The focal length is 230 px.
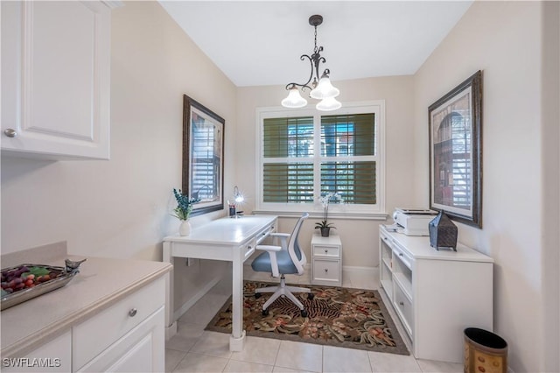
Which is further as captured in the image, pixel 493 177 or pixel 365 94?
pixel 365 94

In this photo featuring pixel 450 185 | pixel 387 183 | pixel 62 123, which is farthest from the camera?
pixel 387 183

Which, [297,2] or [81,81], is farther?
[297,2]

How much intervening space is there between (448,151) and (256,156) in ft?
7.67

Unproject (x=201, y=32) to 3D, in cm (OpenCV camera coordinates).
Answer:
(-75, -148, 222)

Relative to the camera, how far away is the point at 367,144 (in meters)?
3.23

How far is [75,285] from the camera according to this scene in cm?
89

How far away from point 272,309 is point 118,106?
7.08 feet

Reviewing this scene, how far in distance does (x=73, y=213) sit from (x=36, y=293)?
587mm

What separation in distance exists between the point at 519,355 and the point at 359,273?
1791 mm

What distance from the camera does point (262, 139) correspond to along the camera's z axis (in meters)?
3.50

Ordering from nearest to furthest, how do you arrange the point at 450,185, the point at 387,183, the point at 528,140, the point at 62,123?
the point at 62,123, the point at 528,140, the point at 450,185, the point at 387,183

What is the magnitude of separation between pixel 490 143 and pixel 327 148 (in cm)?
186

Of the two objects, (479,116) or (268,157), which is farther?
(268,157)

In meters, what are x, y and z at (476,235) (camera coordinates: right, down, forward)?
(1.55, 0.38, 1.83)

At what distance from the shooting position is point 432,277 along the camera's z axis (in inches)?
64.7

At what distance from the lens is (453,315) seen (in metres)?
1.61

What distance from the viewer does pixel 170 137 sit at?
79.1 inches

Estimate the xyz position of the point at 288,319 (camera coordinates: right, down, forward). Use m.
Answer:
(0.08, 1.23, 2.15)

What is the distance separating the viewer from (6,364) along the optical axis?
54cm

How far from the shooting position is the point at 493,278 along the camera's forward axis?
1612 millimetres

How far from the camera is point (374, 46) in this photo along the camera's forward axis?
2453mm

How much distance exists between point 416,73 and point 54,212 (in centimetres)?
377
